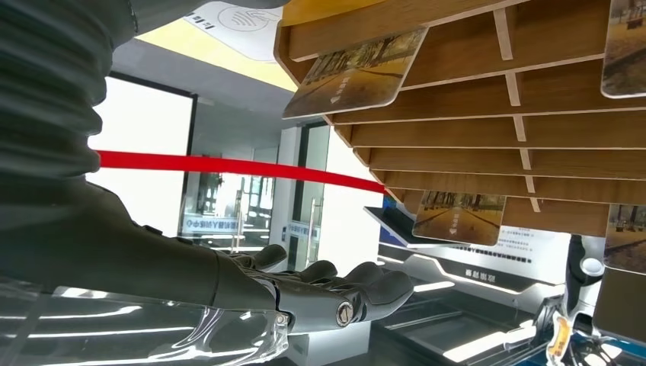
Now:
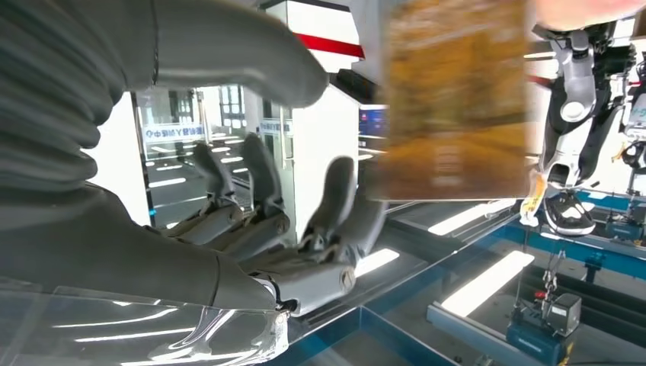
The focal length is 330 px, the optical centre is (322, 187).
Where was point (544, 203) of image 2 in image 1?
[570, 349]
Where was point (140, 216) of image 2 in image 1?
hidden
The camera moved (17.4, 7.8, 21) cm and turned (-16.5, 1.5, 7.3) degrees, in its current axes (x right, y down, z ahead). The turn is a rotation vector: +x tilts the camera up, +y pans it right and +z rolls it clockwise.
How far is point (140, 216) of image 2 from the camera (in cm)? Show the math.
Match in image 1: hidden, so can't triangulate
Depth by eye ≈ 285.1 cm
